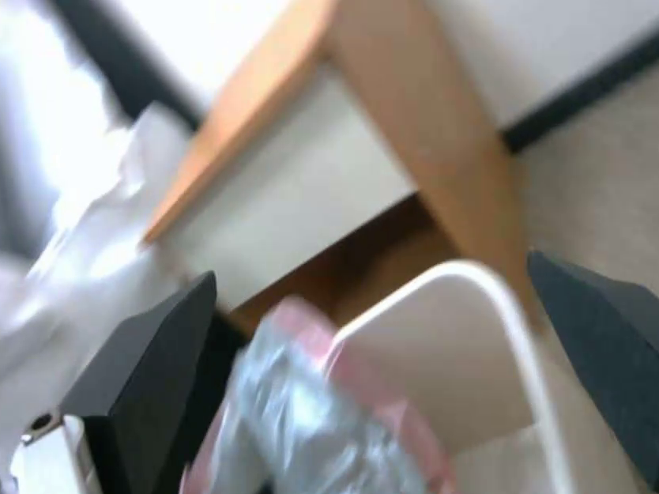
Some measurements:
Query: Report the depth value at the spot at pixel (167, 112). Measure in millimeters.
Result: 783 millimeters.
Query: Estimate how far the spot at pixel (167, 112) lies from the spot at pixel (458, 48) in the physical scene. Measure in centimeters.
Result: 56.4 centimeters.
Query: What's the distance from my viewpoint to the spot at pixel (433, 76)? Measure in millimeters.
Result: 500 millimeters.
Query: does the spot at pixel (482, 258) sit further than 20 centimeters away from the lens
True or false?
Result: True.
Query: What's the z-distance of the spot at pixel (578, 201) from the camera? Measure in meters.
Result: 0.584 meters.
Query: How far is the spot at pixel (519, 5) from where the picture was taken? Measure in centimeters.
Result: 58.1 centimeters.
